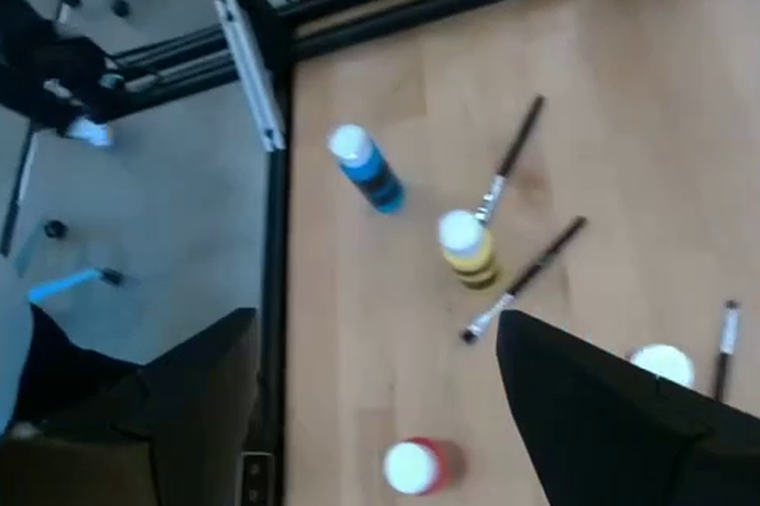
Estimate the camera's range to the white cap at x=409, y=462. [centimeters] about 29.4 centimeters
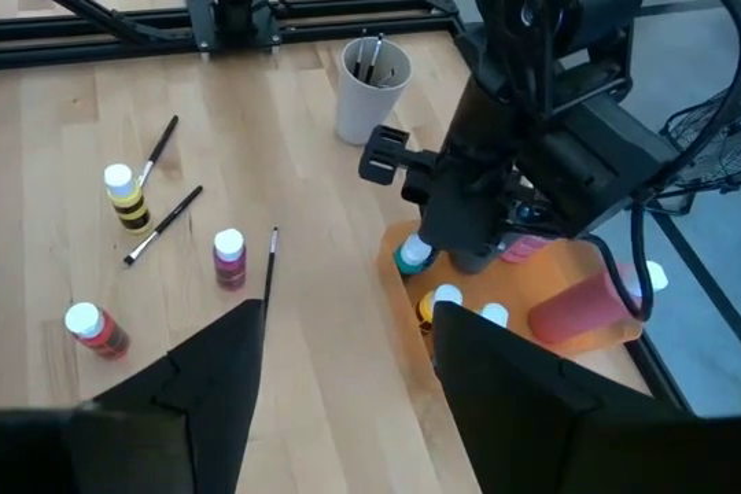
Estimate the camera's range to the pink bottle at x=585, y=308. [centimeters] about 45.1 centimeters
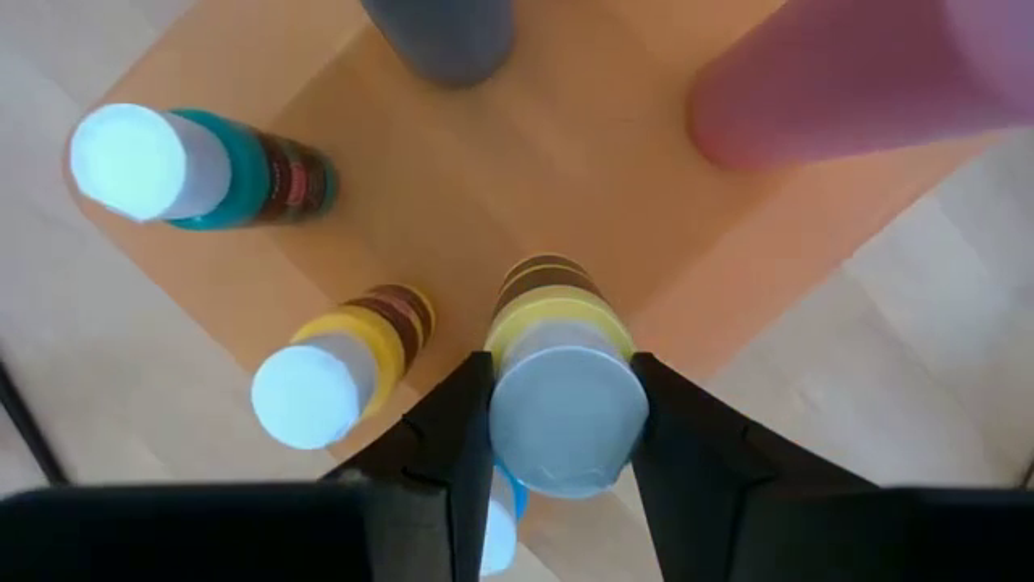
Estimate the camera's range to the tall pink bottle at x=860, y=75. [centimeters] about 11.2 centimeters
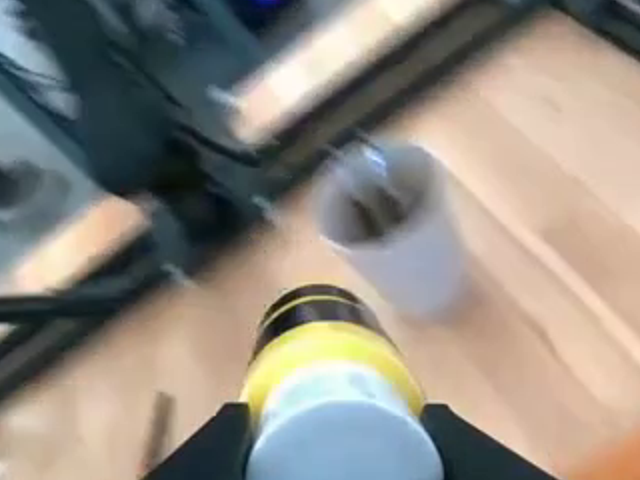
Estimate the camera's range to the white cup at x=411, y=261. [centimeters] about 40.3 centimeters
